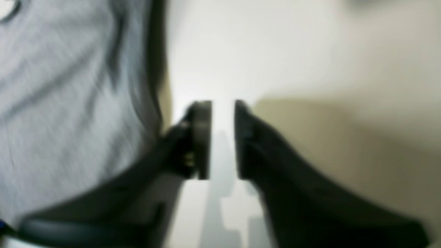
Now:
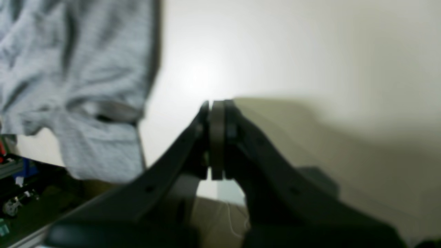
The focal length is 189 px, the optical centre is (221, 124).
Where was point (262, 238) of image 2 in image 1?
on the gripper
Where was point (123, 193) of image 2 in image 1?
on the gripper
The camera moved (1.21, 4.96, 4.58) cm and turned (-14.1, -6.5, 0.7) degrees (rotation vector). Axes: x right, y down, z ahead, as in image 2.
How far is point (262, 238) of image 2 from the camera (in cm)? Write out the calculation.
In image 1: it moves with the camera, so can't triangulate
Estimated depth ≈ 4.0 cm
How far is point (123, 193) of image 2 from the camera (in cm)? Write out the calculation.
In image 1: it moves with the camera, so can't triangulate
Estimated depth ≈ 5.6 cm
